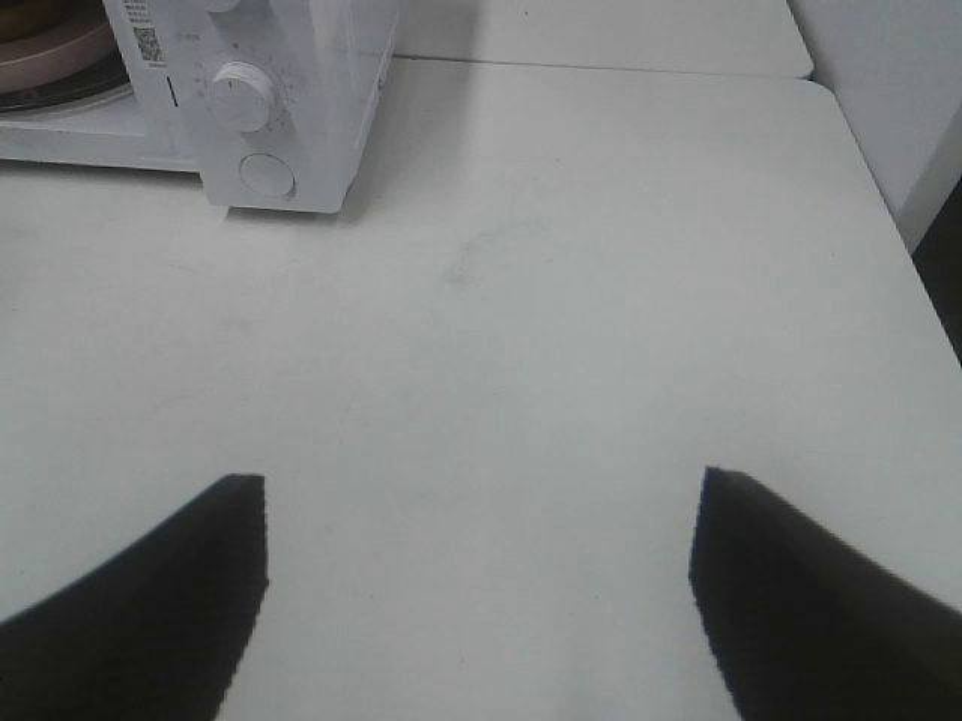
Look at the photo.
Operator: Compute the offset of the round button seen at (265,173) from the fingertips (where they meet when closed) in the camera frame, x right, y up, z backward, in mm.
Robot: (-143, 136, -378)
